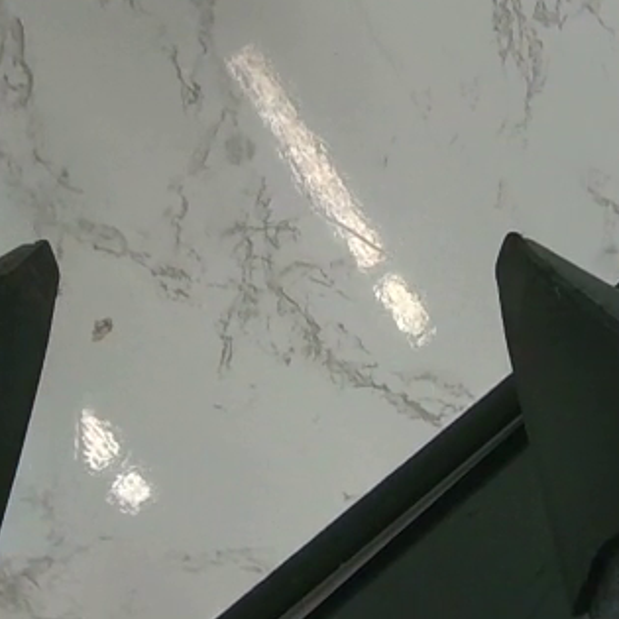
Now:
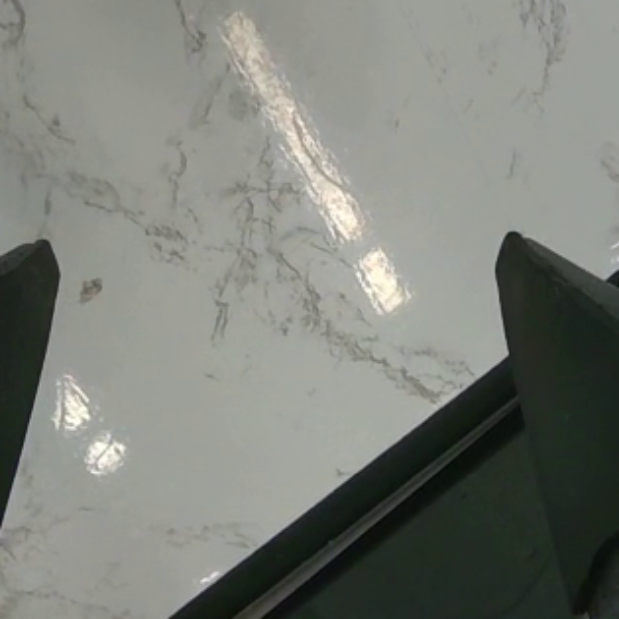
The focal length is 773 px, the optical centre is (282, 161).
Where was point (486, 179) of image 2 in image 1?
[475, 209]
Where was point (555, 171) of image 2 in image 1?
[541, 198]
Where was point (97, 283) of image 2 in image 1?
[107, 323]
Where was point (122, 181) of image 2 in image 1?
[128, 226]
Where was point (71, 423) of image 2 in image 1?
[90, 458]
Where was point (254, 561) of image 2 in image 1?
[268, 584]
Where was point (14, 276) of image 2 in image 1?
on the gripper
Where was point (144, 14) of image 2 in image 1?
[143, 70]
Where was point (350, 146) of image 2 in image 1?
[342, 183]
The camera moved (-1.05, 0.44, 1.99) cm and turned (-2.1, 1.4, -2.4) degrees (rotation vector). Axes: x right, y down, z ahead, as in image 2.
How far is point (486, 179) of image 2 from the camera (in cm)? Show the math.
Match in image 1: (475, 209)
Lens distortion: small
Corrected for the turn = (475, 209) rotated by (2.1, -1.4, 2.4) degrees = (453, 188)
Parallax in x = 453 - 486 = -33 px
Pixels from centre = 453 - 282 = 171 px
Depth = (focal length * move right - pixels from centre * move ahead) / parallax = (773 * (-1.05) - 171 * 1.99) / (-33) = (-811.65 - 340.29) / (-33) = -1151.94 / (-33) = 34.9 cm
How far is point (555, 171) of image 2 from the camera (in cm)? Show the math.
Match in image 1: (541, 198)
Lens distortion: small
Corrected for the turn = (541, 198) rotated by (2.1, -1.4, 2.4) degrees = (519, 180)
Parallax in x = 519 - 555 = -36 px
Pixels from centre = 519 - 282 = 237 px
Depth = (focal length * move right - pixels from centre * move ahead) / parallax = (773 * (-1.05) - 237 * 1.99) / (-36) = (-811.65 - 471.63) / (-36) = -1283.28 / (-36) = 35.6 cm
